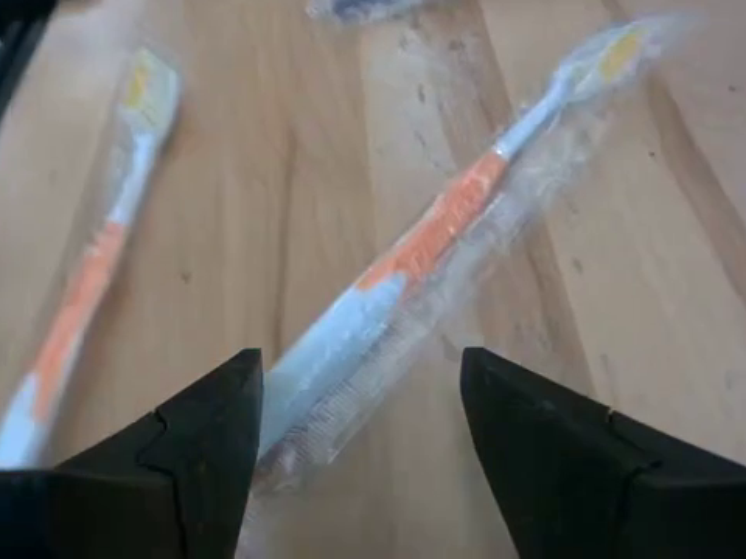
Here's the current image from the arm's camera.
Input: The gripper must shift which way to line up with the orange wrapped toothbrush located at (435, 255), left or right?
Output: Right.
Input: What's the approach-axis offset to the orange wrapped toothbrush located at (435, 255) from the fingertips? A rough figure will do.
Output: Approx. 31 mm.
